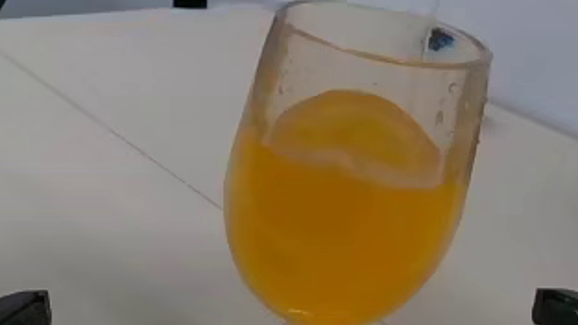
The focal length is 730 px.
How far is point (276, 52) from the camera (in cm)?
19.7
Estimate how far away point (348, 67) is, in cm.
18.3
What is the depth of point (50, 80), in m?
0.61
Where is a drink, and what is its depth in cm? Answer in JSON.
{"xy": [342, 196], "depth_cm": 19.0}
